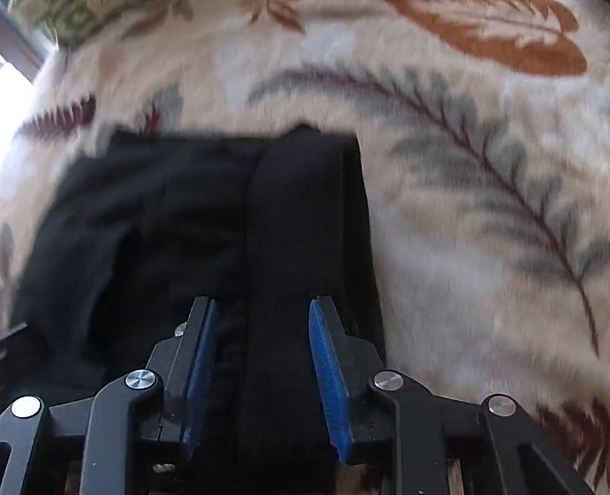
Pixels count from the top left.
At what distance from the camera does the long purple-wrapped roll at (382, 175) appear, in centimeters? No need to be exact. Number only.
can't see any long purple-wrapped roll

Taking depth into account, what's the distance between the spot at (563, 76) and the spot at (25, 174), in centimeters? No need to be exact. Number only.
47

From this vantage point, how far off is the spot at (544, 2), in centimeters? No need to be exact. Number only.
20

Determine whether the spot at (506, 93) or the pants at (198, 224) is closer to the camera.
pants at (198, 224)

